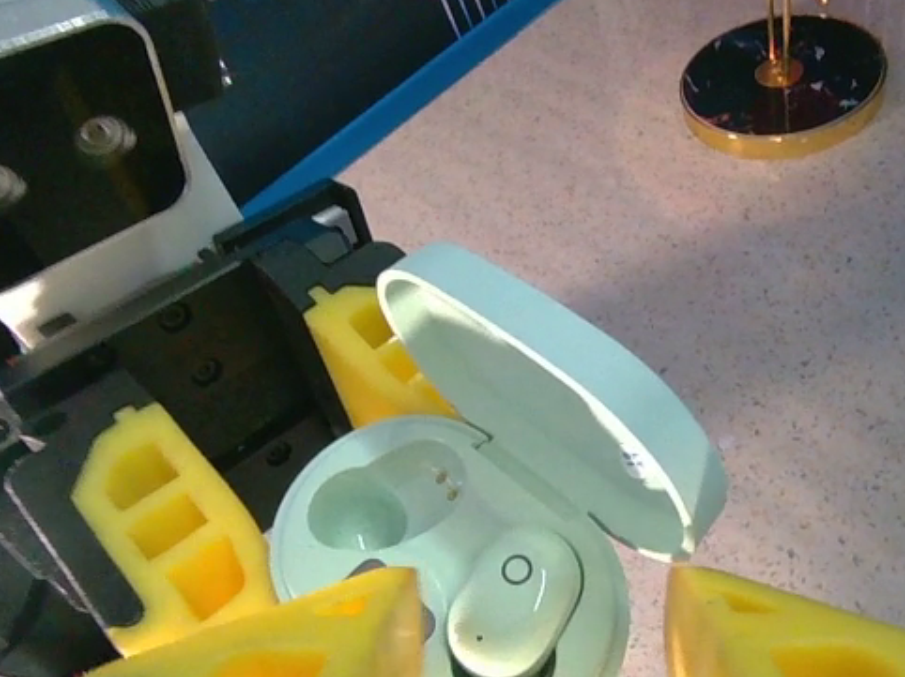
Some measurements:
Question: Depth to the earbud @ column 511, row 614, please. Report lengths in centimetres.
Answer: 10 cm

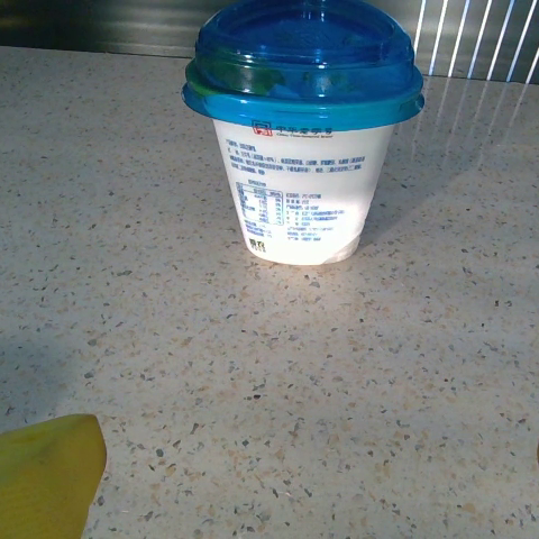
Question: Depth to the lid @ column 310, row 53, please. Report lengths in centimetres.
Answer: 16 cm

